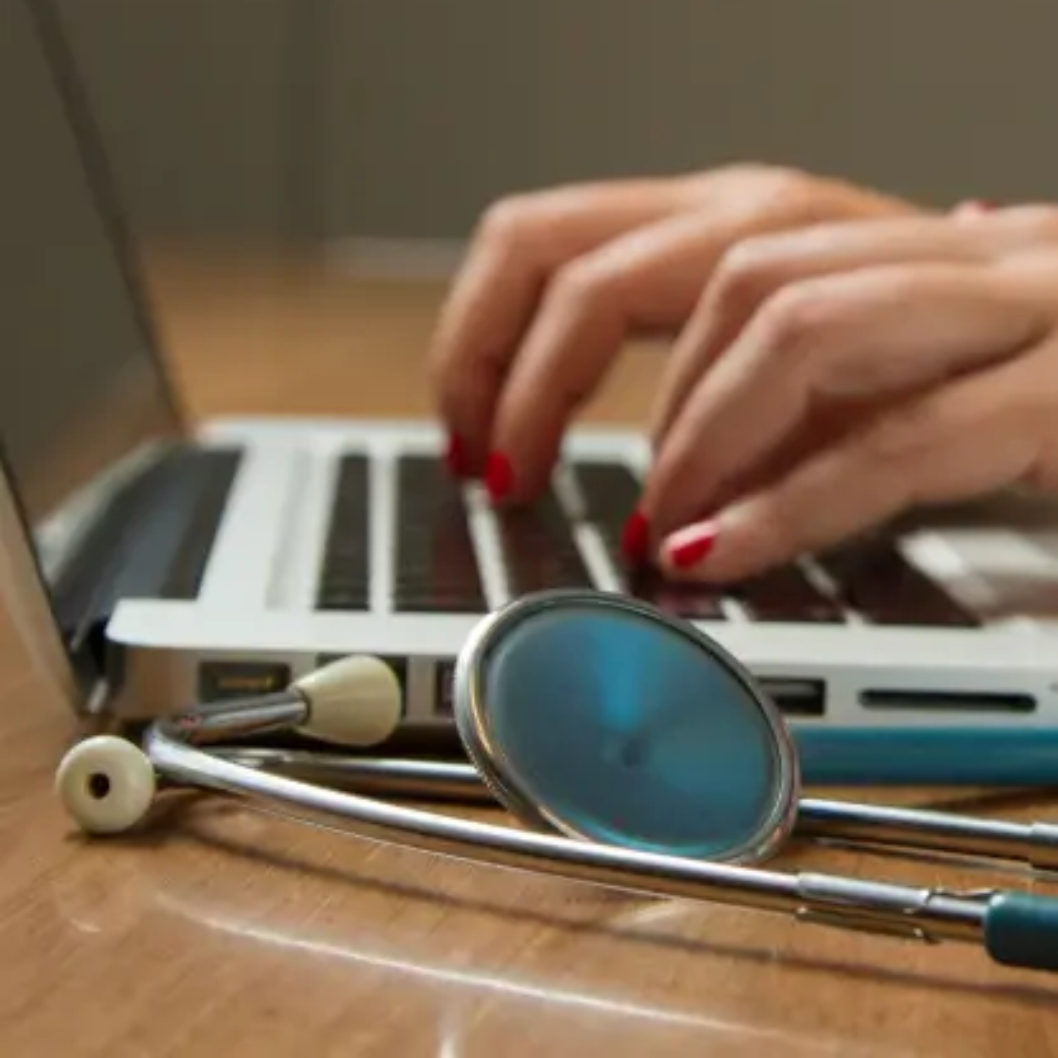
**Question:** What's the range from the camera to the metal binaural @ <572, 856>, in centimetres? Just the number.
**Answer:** 40.0

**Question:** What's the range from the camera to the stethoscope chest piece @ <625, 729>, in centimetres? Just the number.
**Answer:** 42.9

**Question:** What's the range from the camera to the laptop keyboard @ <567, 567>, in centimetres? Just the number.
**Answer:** 56.2

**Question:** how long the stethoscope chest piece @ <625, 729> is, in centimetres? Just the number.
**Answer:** 4.8

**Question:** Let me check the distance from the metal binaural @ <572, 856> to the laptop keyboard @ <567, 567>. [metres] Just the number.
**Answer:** 0.165

